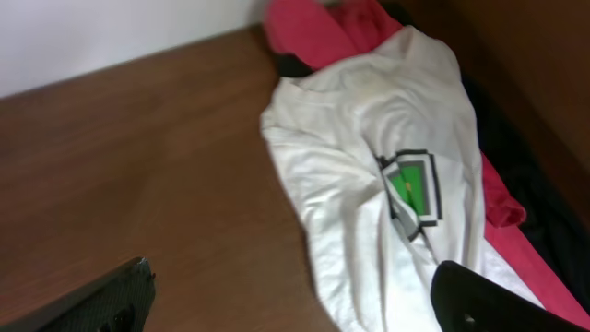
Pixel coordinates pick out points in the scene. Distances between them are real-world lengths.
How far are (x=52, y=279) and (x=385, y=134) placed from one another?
1.229ft

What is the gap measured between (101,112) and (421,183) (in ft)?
1.233

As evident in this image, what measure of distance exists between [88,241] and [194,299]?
12.4 cm

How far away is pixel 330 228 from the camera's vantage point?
0.319 metres

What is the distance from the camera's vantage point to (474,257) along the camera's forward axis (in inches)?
11.88

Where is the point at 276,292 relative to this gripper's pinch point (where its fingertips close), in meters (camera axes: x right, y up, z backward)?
(-0.016, -0.095, -0.207)

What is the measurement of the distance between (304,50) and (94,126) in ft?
0.872

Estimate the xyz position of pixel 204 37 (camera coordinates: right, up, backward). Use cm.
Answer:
(-12.0, 17.4, -40.6)

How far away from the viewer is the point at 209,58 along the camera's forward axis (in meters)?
0.394

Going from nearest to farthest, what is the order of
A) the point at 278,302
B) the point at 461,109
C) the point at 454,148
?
the point at 278,302
the point at 454,148
the point at 461,109

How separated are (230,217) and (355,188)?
14.2 cm

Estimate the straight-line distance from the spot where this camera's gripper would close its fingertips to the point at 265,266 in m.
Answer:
0.228

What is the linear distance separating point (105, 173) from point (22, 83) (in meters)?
0.152

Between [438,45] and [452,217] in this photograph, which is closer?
[452,217]

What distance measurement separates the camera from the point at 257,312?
0.294 meters

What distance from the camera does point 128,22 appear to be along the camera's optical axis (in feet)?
1.114

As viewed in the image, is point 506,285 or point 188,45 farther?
point 188,45

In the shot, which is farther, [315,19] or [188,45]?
[188,45]

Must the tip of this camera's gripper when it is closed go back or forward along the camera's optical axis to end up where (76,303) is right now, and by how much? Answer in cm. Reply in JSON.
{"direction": "back", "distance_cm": 3.1}

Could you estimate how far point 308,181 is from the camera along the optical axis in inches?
13.34

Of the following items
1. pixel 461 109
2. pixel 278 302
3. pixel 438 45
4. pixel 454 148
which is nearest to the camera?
pixel 278 302

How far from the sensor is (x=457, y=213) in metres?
0.310

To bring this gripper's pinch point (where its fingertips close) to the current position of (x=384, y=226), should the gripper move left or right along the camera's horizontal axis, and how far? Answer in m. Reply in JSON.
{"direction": "right", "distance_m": 0.098}

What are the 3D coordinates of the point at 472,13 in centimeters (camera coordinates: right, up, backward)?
(27.3, 23.0, -44.9)

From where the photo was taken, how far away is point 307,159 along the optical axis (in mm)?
347

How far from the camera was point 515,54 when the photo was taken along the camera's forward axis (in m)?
0.412

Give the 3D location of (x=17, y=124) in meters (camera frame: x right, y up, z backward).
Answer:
(-0.311, 0.045, -0.336)
